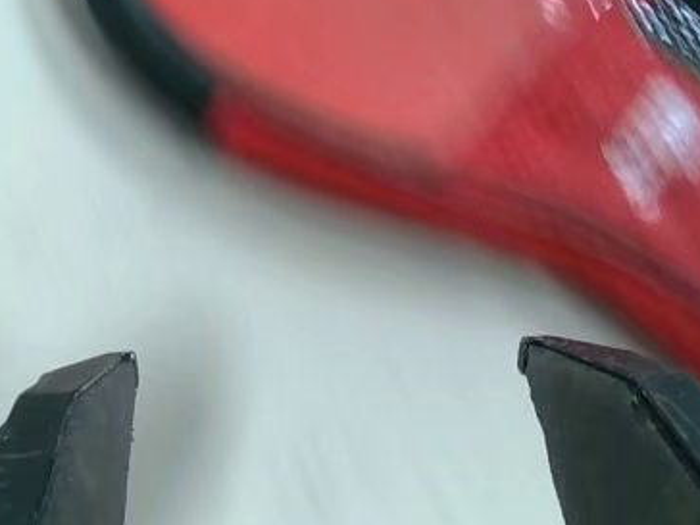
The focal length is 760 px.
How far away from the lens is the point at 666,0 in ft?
0.824

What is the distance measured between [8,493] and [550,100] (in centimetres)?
19.7

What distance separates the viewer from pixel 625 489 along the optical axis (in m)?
0.081

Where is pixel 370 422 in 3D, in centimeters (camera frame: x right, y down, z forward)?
(0.5, 3.8, 18.4)

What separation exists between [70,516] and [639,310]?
17.6 centimetres

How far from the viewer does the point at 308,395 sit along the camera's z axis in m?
0.182

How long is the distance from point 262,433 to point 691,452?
0.383ft

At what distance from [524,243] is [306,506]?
0.093 meters

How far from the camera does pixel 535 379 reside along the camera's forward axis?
10.8 centimetres

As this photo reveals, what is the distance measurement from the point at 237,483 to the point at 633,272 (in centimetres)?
11.5

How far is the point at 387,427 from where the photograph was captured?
185 millimetres

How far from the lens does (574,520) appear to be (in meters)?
0.094

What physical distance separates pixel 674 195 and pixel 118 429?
17.4cm

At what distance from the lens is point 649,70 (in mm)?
235

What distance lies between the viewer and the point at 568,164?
21.7 centimetres

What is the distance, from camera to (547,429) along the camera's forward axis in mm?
104

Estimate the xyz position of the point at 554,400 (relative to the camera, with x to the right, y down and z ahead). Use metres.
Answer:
(0.026, 0.018, 0.102)

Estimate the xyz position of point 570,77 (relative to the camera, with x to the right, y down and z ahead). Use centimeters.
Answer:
(6.3, -5.4, 23.3)
